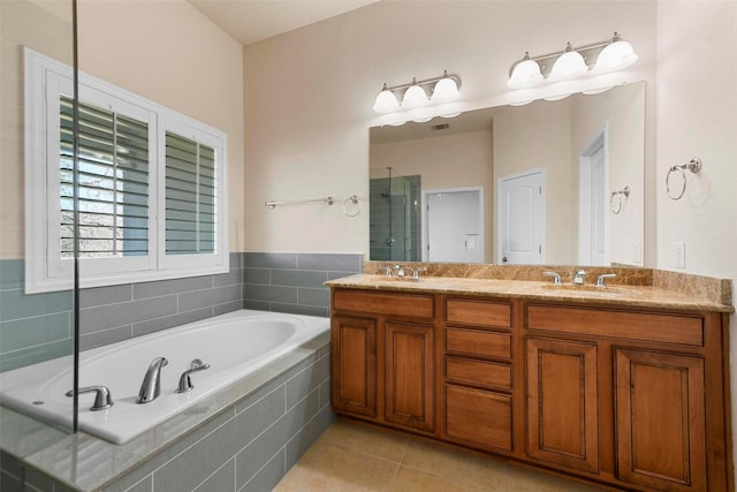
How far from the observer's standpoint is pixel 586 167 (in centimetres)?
182

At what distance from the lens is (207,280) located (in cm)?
245

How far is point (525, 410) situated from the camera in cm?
146

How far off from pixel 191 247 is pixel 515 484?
96.5 inches

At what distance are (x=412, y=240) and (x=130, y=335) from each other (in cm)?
191

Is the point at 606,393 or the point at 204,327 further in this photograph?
the point at 204,327

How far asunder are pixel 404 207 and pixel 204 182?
1.56 meters

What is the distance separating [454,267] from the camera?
2.10m

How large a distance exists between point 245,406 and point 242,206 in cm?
192

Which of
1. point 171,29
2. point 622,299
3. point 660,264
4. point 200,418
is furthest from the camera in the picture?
point 171,29

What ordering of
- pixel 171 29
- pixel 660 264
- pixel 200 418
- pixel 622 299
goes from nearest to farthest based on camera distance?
pixel 200 418 < pixel 622 299 < pixel 660 264 < pixel 171 29

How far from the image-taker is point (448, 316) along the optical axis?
1.61 meters

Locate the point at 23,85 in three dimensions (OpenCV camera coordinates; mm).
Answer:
(-1451, -673, 1312)

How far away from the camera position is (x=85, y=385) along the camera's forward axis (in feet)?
5.00

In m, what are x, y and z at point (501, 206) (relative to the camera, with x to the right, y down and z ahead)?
(0.86, -0.25, 2.02)

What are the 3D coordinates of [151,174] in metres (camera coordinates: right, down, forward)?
(-1.40, -0.46, 2.02)

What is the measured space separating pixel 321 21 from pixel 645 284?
9.32 feet

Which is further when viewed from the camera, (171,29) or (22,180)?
(171,29)

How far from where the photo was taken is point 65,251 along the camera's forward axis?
1.27 meters

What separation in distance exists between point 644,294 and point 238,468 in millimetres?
1893

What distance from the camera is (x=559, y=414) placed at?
4.59 feet

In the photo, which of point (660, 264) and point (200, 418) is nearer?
point (200, 418)

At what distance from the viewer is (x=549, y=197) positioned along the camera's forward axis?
190cm
